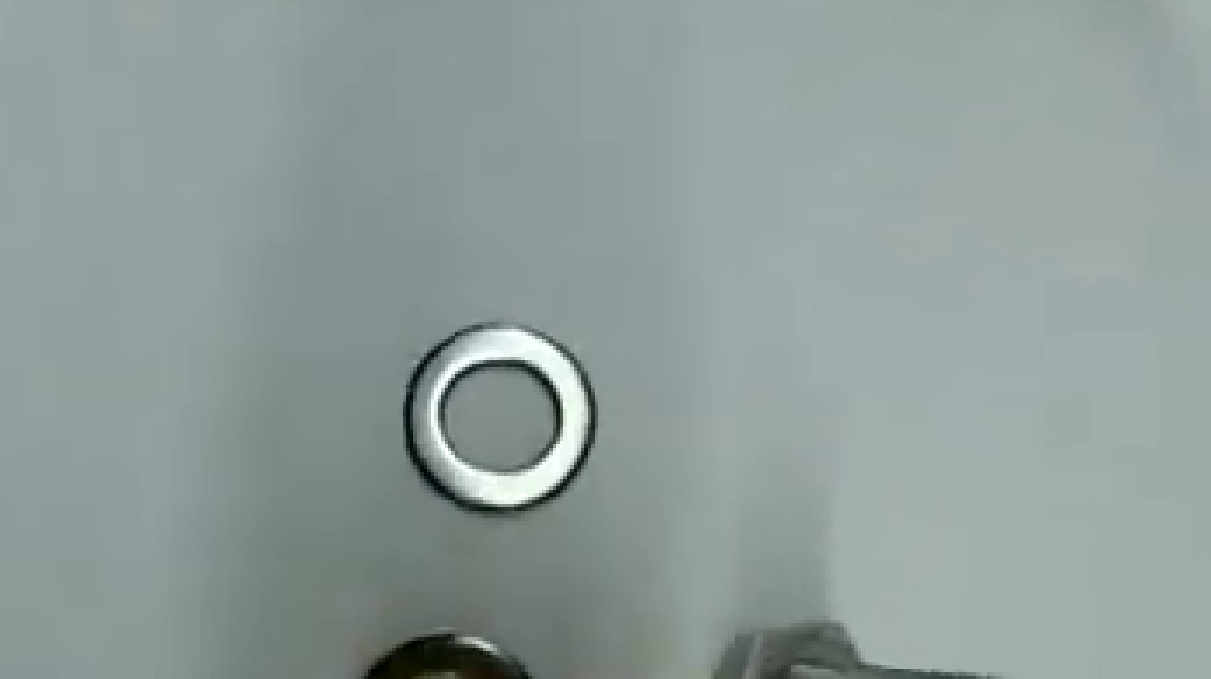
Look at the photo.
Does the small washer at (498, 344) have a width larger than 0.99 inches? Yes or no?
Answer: Yes
